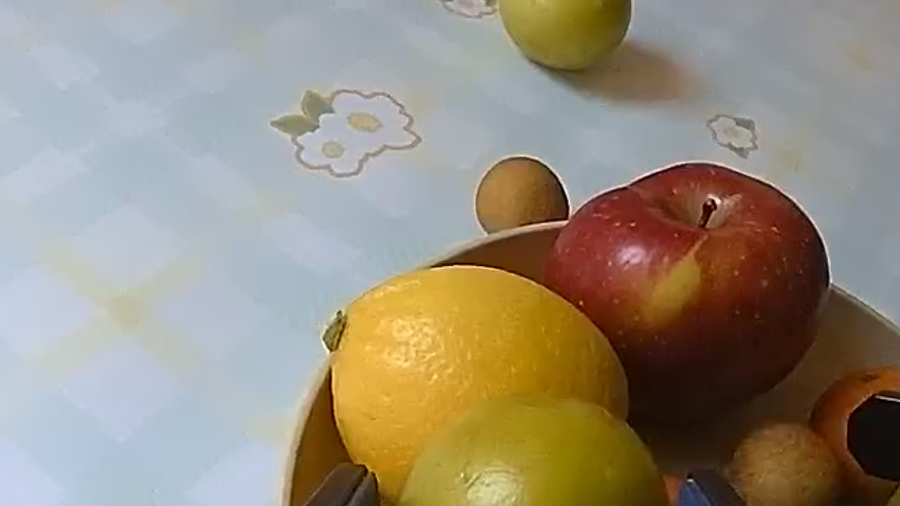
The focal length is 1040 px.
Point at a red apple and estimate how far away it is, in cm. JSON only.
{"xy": [689, 286], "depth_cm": 22.8}
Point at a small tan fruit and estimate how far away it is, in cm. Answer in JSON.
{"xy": [519, 196], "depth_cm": 29.3}
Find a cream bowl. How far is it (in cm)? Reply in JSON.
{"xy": [863, 327], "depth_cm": 28.5}
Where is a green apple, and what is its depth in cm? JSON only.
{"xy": [565, 2], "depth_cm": 35.4}
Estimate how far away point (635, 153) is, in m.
0.36
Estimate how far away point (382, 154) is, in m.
0.32
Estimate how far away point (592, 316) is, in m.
0.24
